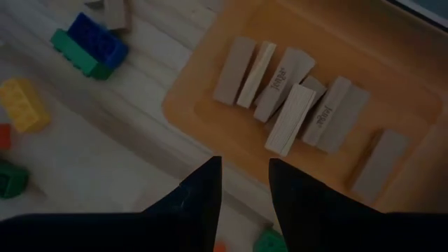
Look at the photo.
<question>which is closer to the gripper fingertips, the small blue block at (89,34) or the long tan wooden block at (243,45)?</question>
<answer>The long tan wooden block</answer>
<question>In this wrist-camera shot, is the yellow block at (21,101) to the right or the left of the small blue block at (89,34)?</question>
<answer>Left</answer>
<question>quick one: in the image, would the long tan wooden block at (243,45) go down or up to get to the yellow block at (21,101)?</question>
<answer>Down</answer>
